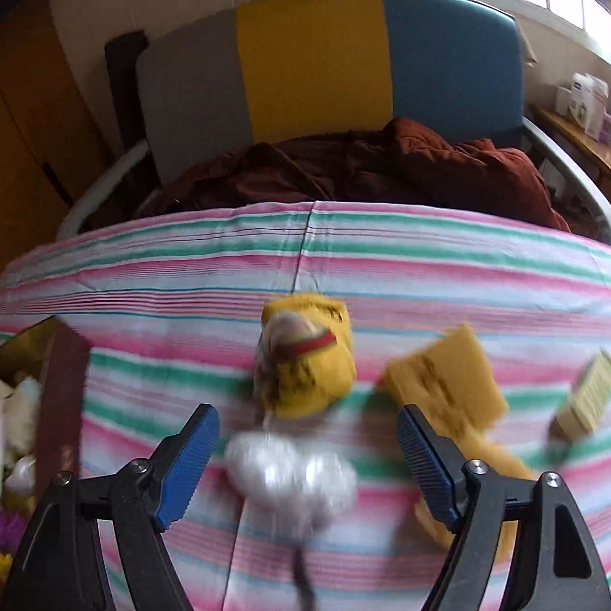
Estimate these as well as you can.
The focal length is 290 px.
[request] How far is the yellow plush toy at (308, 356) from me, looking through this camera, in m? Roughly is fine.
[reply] I'd say 0.15 m.
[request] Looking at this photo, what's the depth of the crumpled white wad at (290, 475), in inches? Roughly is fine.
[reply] 5 in or so.
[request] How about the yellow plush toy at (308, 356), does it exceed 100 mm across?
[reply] No
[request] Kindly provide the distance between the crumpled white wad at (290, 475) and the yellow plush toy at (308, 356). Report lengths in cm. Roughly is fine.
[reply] 6 cm
